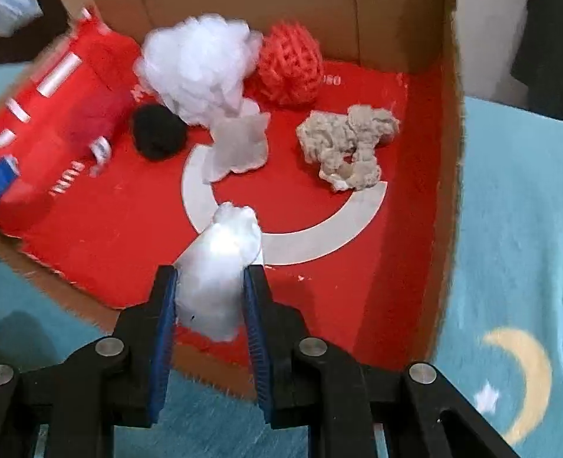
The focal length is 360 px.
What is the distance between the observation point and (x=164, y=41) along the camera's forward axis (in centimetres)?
23.4

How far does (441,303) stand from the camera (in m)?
0.109

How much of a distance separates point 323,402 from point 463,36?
50.77 inches

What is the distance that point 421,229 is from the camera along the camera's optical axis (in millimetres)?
184

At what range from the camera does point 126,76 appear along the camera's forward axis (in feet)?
1.087

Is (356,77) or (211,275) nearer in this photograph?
(211,275)

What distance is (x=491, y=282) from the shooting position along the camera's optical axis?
0.604 ft

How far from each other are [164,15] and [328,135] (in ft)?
0.754

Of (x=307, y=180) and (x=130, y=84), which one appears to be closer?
(x=307, y=180)

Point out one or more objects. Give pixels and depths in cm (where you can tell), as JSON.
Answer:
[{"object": "teal rug", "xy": [552, 255]}, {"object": "orange-red mesh ball", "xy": [290, 64]}, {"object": "white fluffy toy", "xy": [220, 273], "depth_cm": 11.3}, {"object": "beige rag", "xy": [349, 144], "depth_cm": 22.0}]

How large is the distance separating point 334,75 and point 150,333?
0.266m

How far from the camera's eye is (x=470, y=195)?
0.216 m

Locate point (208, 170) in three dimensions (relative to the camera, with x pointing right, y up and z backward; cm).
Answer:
(-5.0, 4.0, -24.5)

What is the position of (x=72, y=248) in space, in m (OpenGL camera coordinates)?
(-0.143, -0.017, -0.223)

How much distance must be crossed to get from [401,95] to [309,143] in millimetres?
109

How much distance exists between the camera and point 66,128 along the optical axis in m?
0.288

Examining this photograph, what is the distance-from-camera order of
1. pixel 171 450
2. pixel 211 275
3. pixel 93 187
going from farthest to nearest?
pixel 93 187, pixel 171 450, pixel 211 275

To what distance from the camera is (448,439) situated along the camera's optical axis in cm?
6.3
